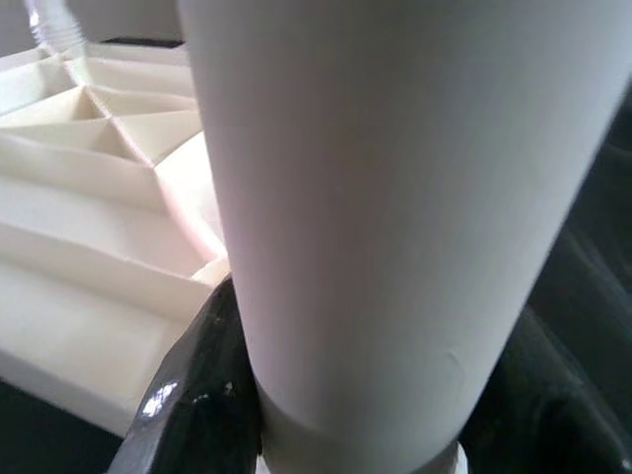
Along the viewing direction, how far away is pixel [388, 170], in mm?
43 mm

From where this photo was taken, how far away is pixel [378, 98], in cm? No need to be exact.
4 cm

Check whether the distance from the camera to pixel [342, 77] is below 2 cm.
No

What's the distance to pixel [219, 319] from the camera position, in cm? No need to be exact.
6 cm

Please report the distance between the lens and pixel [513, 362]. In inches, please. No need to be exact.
2 in

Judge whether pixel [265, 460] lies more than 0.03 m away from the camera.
Yes

